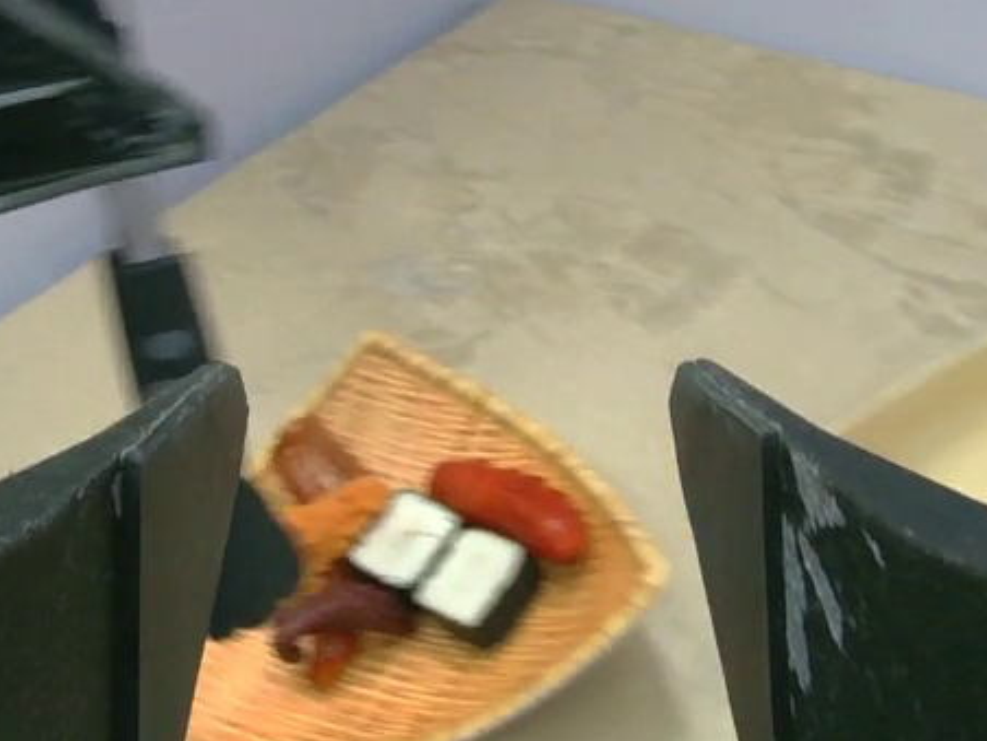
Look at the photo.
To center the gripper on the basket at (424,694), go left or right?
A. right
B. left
B
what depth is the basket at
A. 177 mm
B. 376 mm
B
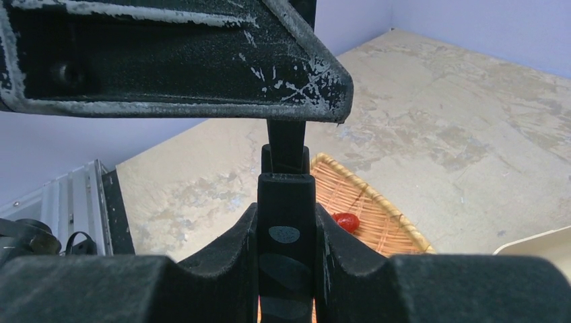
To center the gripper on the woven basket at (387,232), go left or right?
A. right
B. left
A
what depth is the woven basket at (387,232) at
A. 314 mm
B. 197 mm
A
